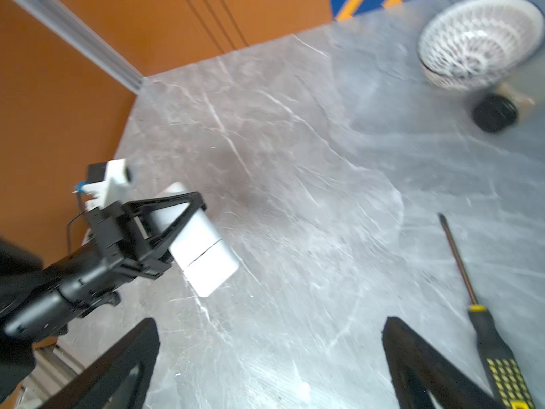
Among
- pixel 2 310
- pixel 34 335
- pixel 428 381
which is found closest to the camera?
pixel 428 381

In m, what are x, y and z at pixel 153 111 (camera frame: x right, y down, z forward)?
(-0.338, -0.249, 0.642)

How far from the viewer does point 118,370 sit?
0.072 meters

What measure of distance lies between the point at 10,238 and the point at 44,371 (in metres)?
0.295

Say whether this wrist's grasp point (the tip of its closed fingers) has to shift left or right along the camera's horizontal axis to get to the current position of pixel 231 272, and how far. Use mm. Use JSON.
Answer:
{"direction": "left", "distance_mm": 44}

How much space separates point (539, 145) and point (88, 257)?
0.505m

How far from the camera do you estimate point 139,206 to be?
0.255 m

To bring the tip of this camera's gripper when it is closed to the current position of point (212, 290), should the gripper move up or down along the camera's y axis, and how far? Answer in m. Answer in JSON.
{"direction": "down", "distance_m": 0.039}

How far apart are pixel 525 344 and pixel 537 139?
8.24 inches

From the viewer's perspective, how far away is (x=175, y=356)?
0.393 metres

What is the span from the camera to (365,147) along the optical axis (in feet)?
1.150

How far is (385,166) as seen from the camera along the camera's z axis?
330 mm

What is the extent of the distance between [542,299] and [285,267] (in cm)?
27.4

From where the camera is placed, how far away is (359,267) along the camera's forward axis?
309mm

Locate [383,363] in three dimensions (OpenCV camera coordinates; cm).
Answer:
(12.9, 17.2, 27.2)

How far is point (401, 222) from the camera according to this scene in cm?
30.3

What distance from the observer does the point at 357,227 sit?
32.3cm

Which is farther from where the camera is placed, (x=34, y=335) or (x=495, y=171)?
(x=495, y=171)

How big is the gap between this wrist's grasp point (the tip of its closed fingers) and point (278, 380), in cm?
27.9

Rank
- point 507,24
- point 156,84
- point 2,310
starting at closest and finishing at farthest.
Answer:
1. point 2,310
2. point 507,24
3. point 156,84

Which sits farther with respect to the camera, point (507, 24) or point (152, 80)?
point (152, 80)

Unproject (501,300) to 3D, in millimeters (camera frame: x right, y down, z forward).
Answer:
(239, 93, 244)

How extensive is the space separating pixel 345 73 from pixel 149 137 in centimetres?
50.7

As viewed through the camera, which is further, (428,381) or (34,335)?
(34,335)

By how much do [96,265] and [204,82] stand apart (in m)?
0.490

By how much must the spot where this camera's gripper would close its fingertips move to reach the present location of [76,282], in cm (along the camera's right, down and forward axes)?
(-18.8, 2.3, 12.7)

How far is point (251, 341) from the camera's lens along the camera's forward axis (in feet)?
1.130
